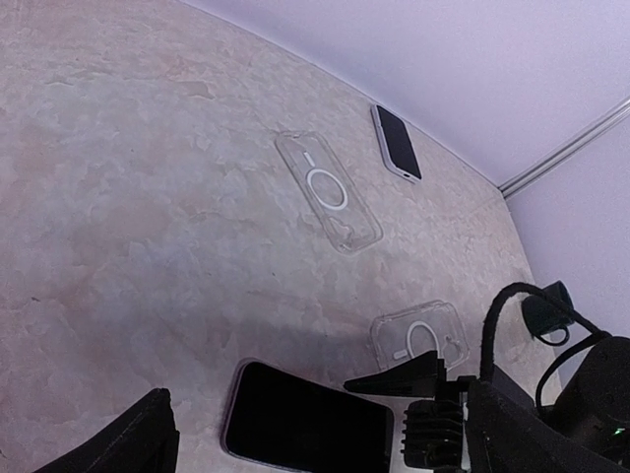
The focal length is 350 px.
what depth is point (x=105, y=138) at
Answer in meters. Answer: roughly 0.245m
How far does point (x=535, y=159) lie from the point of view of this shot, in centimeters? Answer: roughly 77.8cm
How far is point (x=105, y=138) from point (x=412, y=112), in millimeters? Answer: roughly 581mm
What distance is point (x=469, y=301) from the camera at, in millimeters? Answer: roughly 460mm
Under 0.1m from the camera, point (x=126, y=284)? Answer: no
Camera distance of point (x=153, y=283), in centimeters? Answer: roughly 22.1cm
